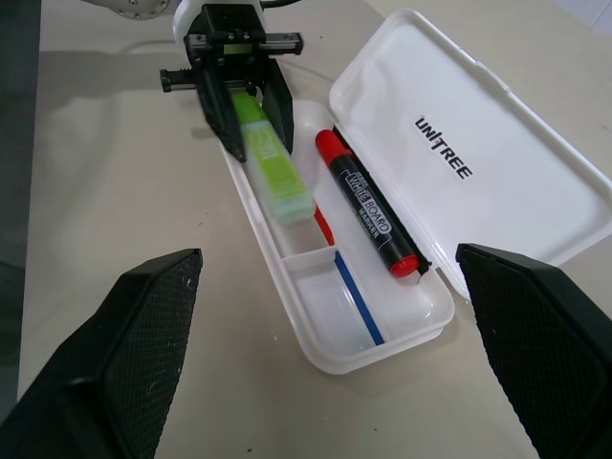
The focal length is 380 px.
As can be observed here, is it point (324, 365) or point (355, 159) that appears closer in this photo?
point (324, 365)

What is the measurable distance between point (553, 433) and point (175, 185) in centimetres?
23.6

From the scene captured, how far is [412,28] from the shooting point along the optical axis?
24.7cm

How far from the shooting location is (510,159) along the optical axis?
19.9 centimetres

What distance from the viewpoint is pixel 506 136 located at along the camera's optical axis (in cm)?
20.1

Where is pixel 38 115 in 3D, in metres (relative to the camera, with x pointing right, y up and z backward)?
(-0.190, 0.083, -0.270)

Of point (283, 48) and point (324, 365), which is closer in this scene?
point (324, 365)

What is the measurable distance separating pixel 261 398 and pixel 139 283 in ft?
0.411

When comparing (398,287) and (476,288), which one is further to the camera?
(398,287)

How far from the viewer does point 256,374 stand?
0.601 ft

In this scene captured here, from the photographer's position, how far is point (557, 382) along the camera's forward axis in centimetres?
6.4

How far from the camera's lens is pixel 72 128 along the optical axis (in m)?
0.266

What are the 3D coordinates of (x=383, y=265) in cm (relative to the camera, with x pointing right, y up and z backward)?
(5.1, -2.2, -23.1)

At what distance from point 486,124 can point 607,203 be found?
0.072 meters

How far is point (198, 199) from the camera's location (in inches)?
9.79

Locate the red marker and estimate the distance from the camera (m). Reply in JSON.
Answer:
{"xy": [368, 213], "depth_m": 0.233}

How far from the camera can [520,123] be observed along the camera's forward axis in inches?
7.73
